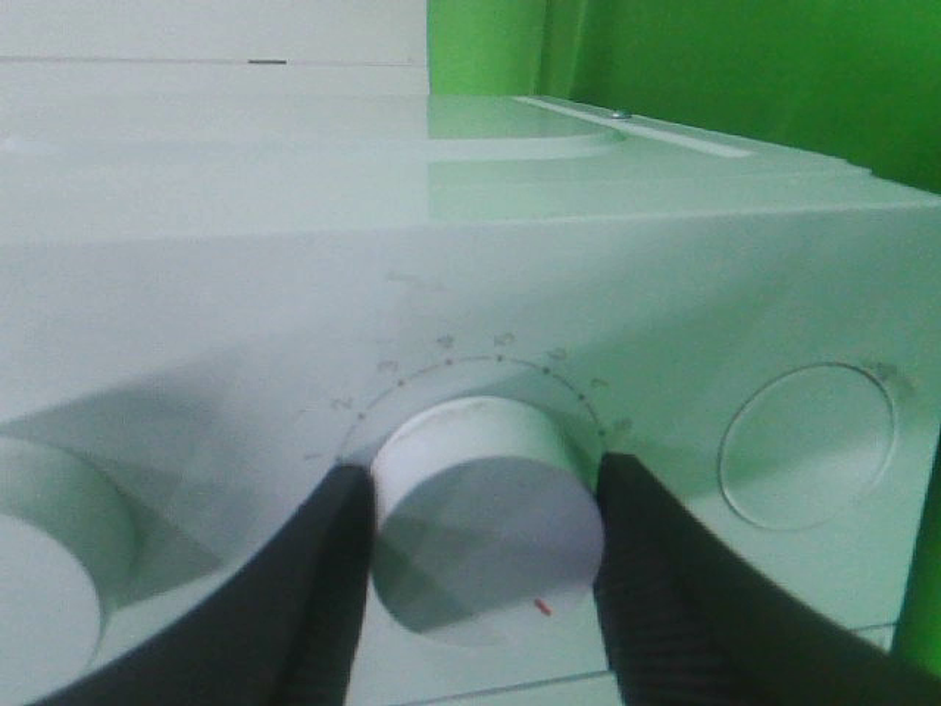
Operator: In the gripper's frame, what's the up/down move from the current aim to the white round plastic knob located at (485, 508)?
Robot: A correction of 1.0 cm up.
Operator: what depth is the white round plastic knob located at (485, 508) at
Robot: 10.6 cm, roughly.
